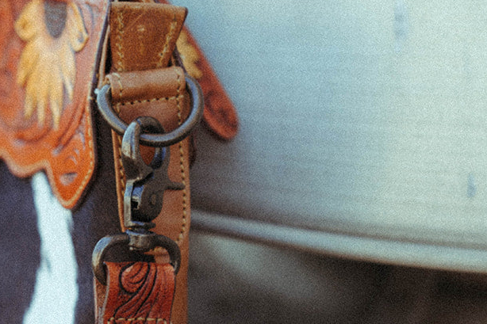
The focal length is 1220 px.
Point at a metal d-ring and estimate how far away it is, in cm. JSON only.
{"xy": [152, 138], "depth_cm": 42.9}
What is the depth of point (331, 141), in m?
0.505
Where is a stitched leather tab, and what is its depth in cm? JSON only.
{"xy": [167, 112], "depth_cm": 44.5}
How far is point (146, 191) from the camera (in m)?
0.435
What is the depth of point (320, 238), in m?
0.521
